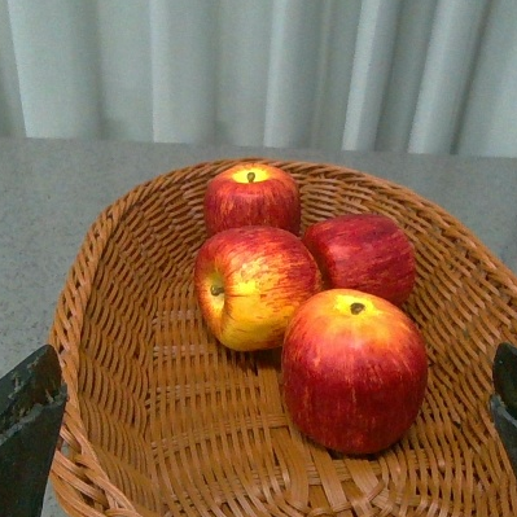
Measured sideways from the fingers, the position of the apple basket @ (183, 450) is 0.03 m left.
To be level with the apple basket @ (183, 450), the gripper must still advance 0.08 m.
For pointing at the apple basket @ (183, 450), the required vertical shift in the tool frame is down.
